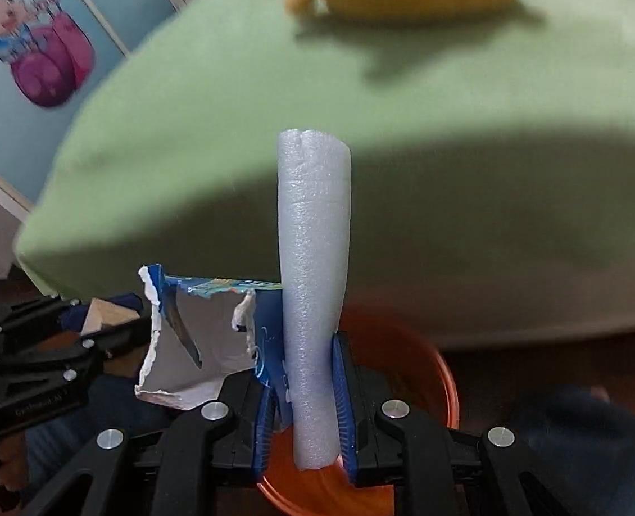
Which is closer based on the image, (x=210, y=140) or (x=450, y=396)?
(x=210, y=140)

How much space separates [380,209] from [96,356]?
0.18 metres

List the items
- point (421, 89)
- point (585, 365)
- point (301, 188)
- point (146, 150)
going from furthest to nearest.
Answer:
point (585, 365), point (146, 150), point (421, 89), point (301, 188)

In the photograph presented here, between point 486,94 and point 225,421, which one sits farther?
point 486,94

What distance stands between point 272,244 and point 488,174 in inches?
6.19

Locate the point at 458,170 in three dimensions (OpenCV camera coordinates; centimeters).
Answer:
(7.6, -4.7, 17.2)

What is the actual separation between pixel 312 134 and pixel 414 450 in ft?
0.33

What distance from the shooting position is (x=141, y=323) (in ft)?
0.59

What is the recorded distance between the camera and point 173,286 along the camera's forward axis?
0.10 meters

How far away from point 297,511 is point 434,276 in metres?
0.27

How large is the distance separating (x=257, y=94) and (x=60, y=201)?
0.27 meters

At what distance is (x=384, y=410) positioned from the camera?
0.251 ft

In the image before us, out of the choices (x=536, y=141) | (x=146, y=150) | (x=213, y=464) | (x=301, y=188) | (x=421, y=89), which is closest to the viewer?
(x=213, y=464)

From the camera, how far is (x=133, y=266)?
0.30 meters

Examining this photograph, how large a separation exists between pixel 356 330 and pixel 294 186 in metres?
0.30

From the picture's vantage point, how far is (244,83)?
243 millimetres

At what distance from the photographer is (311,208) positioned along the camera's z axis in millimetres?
115

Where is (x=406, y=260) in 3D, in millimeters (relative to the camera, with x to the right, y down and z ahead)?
(67, 2, 258)

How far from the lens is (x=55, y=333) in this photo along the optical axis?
0.18m

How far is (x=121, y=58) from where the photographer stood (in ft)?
4.07

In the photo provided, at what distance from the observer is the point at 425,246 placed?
0.24 metres

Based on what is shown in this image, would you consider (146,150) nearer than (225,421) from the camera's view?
No

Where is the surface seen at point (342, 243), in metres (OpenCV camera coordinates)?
(0.009, -0.005, 0.121)
